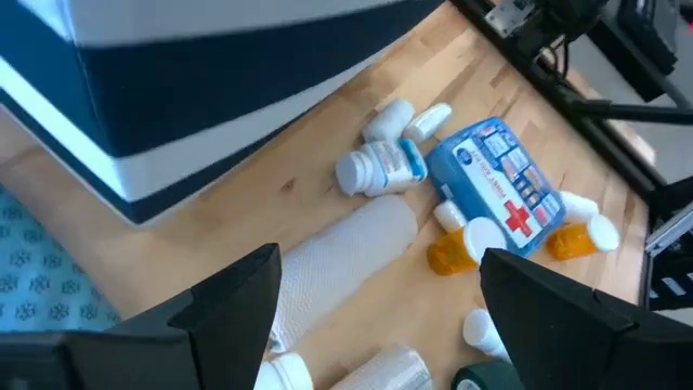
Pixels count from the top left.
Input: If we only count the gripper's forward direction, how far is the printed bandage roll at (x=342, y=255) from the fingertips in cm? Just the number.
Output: 15.9
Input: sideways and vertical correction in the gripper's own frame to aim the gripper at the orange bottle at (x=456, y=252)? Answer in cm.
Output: 9.7 right; 11.8 down
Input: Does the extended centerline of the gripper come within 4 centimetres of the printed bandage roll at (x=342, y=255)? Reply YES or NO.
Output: NO
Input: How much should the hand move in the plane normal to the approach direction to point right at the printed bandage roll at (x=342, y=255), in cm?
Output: 1.6 left; 8.7 down
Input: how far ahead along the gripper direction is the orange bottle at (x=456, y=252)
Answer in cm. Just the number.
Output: 21.8
